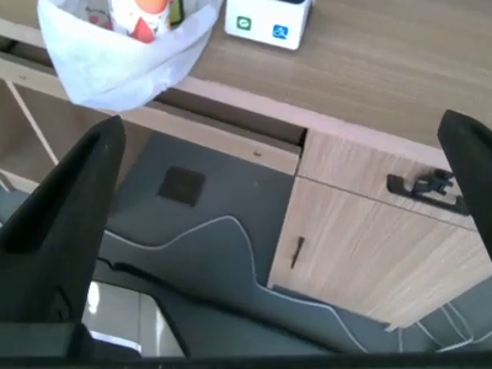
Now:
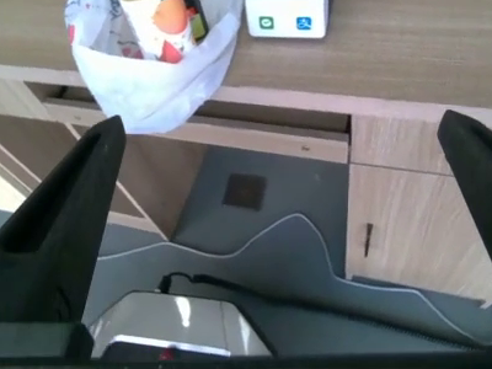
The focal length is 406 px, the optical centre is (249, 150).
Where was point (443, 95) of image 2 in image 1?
[396, 127]
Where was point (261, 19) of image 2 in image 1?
[239, 18]
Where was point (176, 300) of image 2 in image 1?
[93, 286]
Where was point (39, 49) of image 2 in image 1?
out of view
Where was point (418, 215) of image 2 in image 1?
[349, 236]
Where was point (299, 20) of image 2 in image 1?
[276, 28]
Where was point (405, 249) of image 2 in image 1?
[329, 266]
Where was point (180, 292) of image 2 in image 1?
[99, 278]
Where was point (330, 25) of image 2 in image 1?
[304, 39]
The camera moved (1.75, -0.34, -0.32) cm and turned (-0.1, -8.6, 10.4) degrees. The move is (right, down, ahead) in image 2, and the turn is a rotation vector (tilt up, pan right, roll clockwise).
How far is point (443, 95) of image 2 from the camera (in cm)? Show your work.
Match in image 1: (396, 127)
Lens distortion: small
Corrected for the turn = (396, 127) rotated by (0.1, 8.6, -10.4) degrees = (462, 91)
Parallax in x = 462 - 443 = 19 px
Pixels from centre = 462 - 249 = 213 px
Depth = (focal length * move right - pixels from centre * move ahead) / parallax = (406 * 1.75 - 213 * (-0.32)) / 19 = (710.5 - (-68.16)) / 19 = 778.66 / 19 = 41.0 cm
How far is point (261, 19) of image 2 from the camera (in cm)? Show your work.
Match in image 1: (239, 18)
Lens distortion: small
Corrected for the turn = (239, 18) rotated by (0.1, 8.6, -10.4) degrees = (276, 15)
Parallax in x = 276 - 261 = 15 px
Pixels from centre = 276 - 249 = 27 px
Depth = (focal length * move right - pixels from centre * move ahead) / parallax = (406 * 1.75 - 27 * (-0.32)) / 15 = (710.5 - (-8.64)) / 15 = 719.14 / 15 = 47.9 cm
